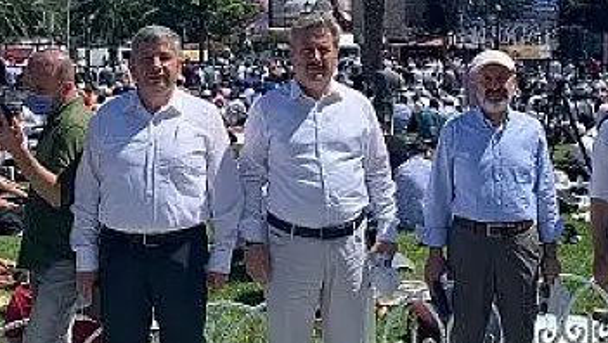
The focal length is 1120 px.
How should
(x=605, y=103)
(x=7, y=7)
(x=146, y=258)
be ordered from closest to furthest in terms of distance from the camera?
1. (x=146, y=258)
2. (x=605, y=103)
3. (x=7, y=7)

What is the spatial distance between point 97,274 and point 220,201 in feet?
1.68

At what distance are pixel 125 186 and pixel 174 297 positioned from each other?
440 mm

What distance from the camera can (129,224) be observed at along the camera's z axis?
4096 millimetres

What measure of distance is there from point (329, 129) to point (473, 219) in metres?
0.67

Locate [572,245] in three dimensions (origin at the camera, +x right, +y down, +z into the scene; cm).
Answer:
(239, 66, 983)

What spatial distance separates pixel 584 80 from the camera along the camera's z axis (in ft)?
93.7

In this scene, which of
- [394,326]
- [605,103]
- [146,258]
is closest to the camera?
[146,258]

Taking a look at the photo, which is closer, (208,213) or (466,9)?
(208,213)

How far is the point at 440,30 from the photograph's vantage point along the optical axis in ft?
186

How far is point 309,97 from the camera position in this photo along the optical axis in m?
4.26

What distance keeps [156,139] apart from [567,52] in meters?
46.9

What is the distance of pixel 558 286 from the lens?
5.77m

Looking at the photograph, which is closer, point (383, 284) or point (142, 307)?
point (142, 307)

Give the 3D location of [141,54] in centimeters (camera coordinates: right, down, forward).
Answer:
(-59, -43, 419)

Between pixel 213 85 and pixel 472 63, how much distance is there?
24.5m

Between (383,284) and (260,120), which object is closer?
(260,120)

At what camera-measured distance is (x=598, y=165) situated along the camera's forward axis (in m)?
4.47

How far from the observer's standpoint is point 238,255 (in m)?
8.79

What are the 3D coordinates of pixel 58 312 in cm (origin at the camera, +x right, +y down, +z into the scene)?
(-94, 54, 443)

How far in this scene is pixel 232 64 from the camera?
40983 mm

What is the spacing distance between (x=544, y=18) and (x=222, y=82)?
11.7m

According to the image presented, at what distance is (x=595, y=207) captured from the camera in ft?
14.7
